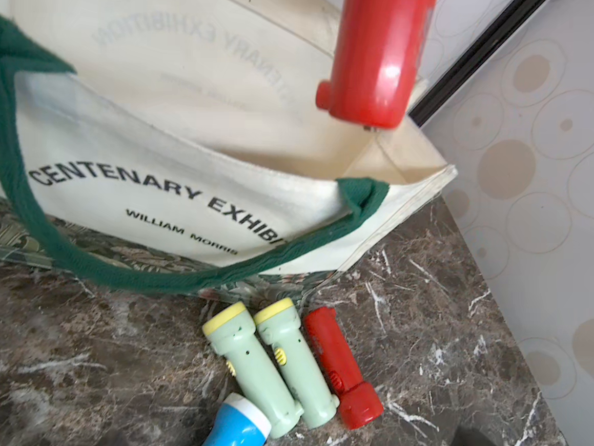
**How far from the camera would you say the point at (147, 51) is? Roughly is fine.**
Approximately 12 inches

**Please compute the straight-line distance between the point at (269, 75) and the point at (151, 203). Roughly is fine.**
Approximately 7 inches

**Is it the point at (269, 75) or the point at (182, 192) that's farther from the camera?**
The point at (269, 75)

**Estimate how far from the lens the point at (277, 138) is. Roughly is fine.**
Approximately 14 inches

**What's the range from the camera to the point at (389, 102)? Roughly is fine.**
Approximately 6 inches

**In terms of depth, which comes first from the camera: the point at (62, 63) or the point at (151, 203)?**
The point at (62, 63)

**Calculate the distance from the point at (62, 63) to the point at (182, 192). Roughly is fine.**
Approximately 3 inches

